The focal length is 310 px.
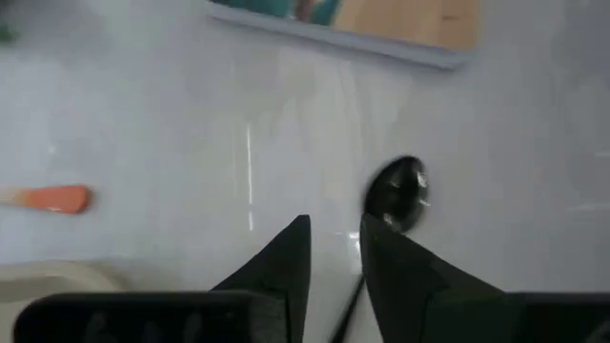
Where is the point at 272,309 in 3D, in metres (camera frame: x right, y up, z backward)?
(-0.005, -0.019, -0.044)

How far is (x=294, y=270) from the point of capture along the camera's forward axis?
68mm

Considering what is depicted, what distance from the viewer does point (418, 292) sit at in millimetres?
61

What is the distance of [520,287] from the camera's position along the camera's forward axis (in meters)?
0.214

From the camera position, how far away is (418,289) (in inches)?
2.42

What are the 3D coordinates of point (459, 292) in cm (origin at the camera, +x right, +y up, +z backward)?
(2.8, -2.2, -5.7)

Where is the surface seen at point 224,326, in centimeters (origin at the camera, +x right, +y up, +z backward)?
(-1.0, -1.8, -3.6)

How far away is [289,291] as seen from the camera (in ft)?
0.198

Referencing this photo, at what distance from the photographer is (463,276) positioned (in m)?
0.064

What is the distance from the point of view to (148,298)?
0.035m

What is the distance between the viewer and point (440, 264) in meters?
0.070

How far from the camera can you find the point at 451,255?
0.215 m
